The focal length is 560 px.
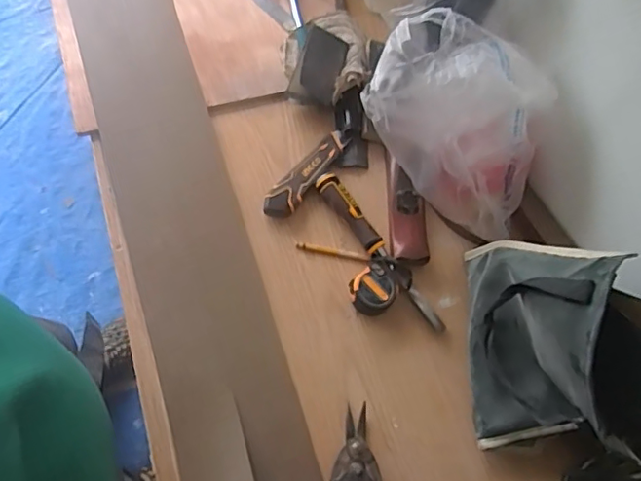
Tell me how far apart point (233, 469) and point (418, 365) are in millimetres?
274

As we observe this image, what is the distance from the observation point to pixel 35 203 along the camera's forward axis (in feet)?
4.687

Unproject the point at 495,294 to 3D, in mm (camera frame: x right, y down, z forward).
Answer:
(215, 67, 705)

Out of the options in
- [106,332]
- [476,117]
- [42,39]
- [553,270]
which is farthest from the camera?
[42,39]

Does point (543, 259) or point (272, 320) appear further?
point (272, 320)

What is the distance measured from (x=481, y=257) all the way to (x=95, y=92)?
2.061ft

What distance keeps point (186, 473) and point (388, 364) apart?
0.295 meters

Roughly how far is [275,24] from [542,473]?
30.13 inches

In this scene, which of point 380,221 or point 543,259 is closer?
point 543,259

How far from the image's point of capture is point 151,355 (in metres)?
0.734

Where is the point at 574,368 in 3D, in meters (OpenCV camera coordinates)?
(0.265, 0.134, 0.605)

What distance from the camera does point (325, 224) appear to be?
0.814 m

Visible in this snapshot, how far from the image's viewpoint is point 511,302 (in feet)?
2.268

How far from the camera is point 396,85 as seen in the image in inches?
27.38

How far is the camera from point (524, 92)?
699 mm

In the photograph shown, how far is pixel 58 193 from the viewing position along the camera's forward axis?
4.721 feet

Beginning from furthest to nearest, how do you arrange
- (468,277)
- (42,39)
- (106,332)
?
(42,39), (106,332), (468,277)

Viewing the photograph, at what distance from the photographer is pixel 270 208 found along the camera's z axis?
80.8 centimetres

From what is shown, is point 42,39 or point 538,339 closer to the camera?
point 538,339

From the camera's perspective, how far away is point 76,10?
2.917ft

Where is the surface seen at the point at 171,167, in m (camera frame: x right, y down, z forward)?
(-0.221, -0.108, 0.822)

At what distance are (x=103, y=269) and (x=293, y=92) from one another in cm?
80.2

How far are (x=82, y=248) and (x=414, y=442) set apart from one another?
3.362 ft
